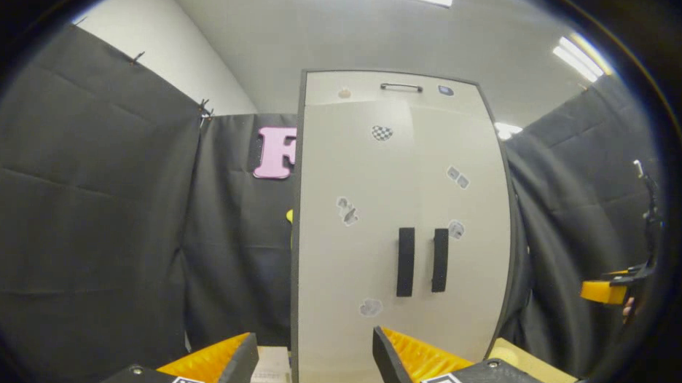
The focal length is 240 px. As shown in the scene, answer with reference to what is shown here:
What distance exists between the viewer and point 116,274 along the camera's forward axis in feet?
1.569

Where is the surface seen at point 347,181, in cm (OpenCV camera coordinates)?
(1.4, -2.5, 50.8)

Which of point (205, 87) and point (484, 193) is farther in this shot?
point (205, 87)

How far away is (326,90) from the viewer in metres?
0.602

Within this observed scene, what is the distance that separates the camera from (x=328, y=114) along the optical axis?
565mm

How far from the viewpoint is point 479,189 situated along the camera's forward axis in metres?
0.508

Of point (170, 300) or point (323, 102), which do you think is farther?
point (170, 300)

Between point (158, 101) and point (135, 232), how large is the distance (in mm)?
748

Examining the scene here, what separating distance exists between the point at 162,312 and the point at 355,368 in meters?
0.815

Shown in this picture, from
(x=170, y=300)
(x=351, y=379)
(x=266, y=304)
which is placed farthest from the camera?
(x=266, y=304)

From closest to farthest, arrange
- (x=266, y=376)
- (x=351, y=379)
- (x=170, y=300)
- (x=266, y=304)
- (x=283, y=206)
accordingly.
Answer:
(x=351, y=379), (x=266, y=376), (x=170, y=300), (x=266, y=304), (x=283, y=206)

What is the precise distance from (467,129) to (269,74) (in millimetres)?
2500

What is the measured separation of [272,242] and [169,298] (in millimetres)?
575

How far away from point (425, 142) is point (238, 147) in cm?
99.5

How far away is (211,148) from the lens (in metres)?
1.126

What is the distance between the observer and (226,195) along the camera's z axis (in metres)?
1.048

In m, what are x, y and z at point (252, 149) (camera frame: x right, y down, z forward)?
(-0.469, -0.268, 1.181)

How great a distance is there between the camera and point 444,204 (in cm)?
49.5

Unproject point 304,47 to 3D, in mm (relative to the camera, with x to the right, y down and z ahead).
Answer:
(-294, -1655, 1905)

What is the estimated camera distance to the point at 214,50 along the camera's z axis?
68.16 inches

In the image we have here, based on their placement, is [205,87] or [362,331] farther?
[205,87]

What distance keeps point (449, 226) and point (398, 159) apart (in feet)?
0.674

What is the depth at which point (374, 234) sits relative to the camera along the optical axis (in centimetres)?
47.6
